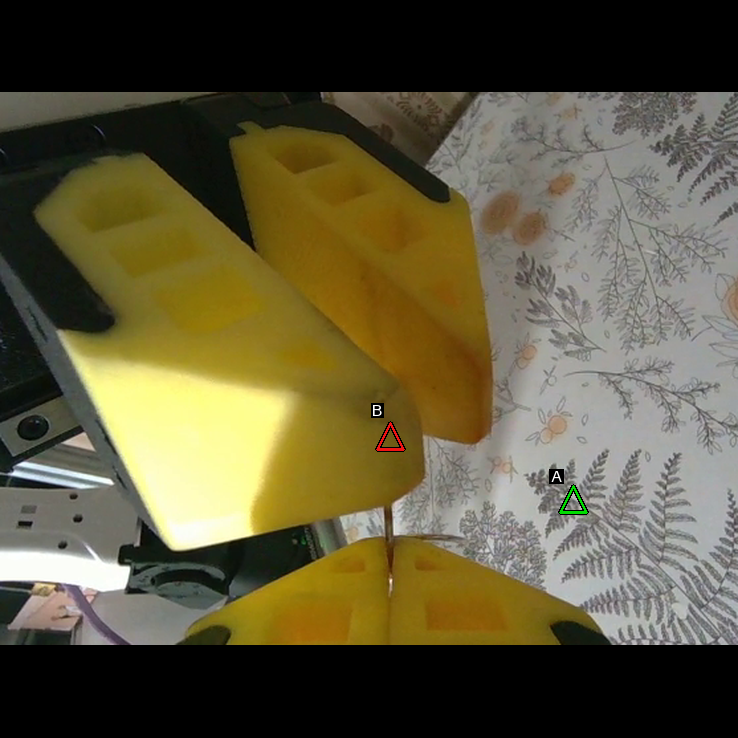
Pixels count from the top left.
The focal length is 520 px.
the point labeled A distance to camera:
294 mm.
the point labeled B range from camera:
56 mm.
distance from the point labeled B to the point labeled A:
273 mm.
